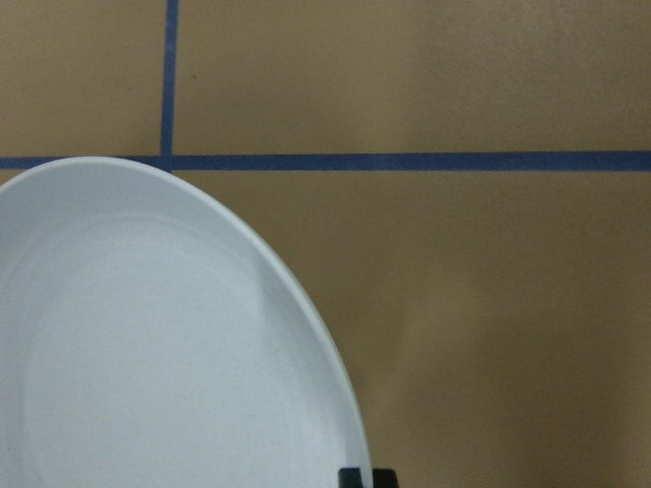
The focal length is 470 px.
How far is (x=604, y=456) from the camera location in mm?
239

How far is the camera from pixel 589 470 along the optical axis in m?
0.241

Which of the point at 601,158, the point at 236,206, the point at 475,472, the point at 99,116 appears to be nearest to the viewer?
the point at 601,158

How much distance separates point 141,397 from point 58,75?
284mm

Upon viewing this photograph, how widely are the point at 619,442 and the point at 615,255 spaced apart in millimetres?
95

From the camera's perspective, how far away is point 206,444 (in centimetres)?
18.3

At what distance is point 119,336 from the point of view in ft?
0.636

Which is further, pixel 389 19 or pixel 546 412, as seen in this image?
pixel 389 19

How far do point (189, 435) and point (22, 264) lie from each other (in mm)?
102

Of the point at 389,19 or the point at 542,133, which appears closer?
the point at 542,133

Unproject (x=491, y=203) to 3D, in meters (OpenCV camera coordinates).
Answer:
(0.090, -0.021, 0.255)

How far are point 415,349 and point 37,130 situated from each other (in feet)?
1.079

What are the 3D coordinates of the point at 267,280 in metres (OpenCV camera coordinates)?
(-0.021, 0.013, 0.168)

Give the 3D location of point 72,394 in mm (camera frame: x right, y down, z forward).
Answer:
(-110, 66, 204)

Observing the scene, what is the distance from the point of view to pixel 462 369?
261 mm

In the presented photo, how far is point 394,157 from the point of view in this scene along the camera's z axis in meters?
0.273

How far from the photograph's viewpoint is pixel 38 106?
14.38 inches

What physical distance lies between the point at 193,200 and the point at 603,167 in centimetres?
20.1

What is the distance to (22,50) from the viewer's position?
37.1 cm

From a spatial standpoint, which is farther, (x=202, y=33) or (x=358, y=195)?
(x=202, y=33)

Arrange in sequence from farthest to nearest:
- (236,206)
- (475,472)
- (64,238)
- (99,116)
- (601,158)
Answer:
(99,116), (236,206), (475,472), (601,158), (64,238)

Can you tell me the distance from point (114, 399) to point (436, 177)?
195 millimetres

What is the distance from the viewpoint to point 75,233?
0.625 ft
